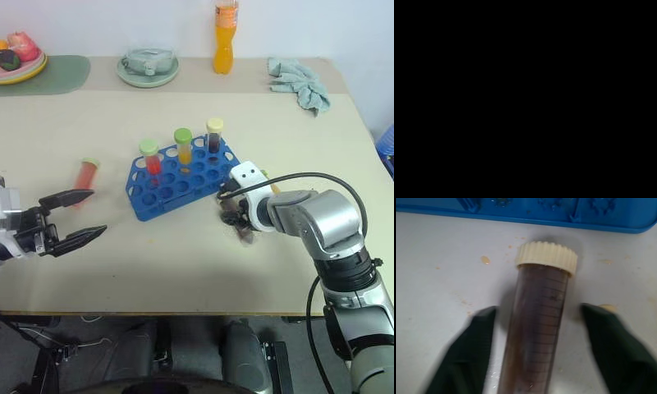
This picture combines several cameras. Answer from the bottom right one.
Find the depth of the brown tube at 536,328.
around 84 mm
Compute the depth of the spot at pixel 511,386 in camera coordinates.
around 86 mm
Measured from the camera, is the spot at pixel 408,335 farther than the spot at pixel 531,383?
yes
Find the distance between the spot at pixel 572,311 and the camera.
around 107 mm
How far away from the viewer does the spot at pixel 469,284 sit?
around 119 mm
If you measured straight from the brown tube at 536,328 to the spot at pixel 469,284 with a ruler, what would you get?
around 64 mm
Please report the distance between the lens and the spot at pixel 438,261.
around 123 mm
Camera-to-spot at pixel 581,380 range?
around 102 mm
